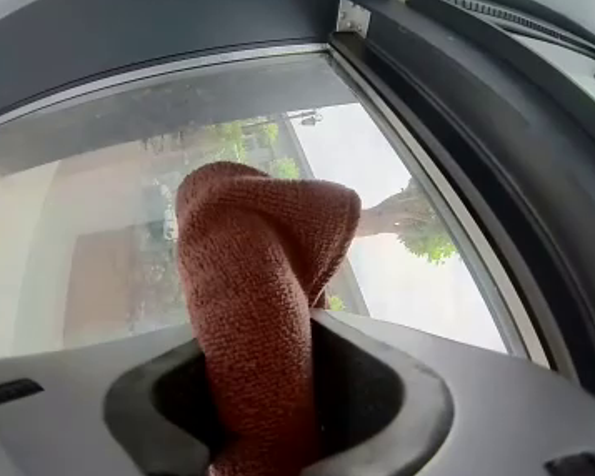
The segment joining the rust-red knitted cloth at (x=252, y=265) and point (x=512, y=283) has a length of 0.163 m.
From point (x=65, y=84) to point (x=132, y=347) it is 0.354 m.
Along the camera's viewing axis, the rust-red knitted cloth at (x=252, y=265) is 0.081 m out.
The distance between the lens and point (x=95, y=142) is 0.217 m.
Looking at point (x=495, y=297) and point (x=179, y=47), the one further back is point (x=179, y=47).
